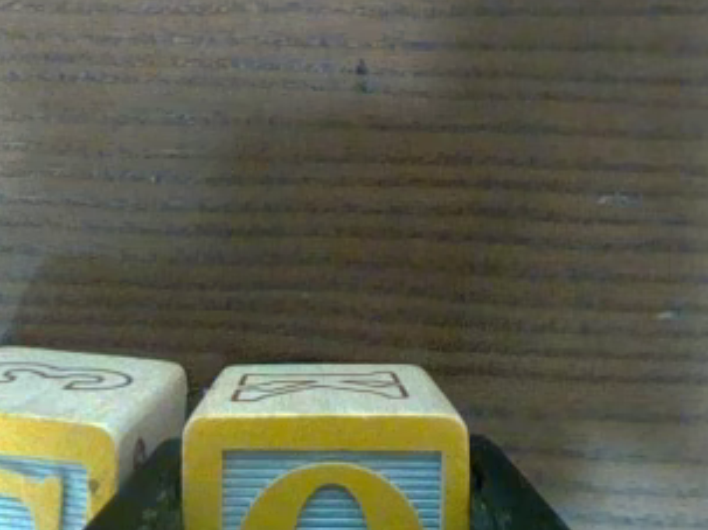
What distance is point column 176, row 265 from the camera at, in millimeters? Roughly 109 mm.
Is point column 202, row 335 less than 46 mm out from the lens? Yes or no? No.
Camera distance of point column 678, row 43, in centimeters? Roughly 10.4 cm.
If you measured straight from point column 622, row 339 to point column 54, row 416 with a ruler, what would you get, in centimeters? Roughly 7.5 cm.
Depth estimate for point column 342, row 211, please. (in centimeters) Roughly 10.8 cm.
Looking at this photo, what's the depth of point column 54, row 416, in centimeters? Roughly 8.3 cm.
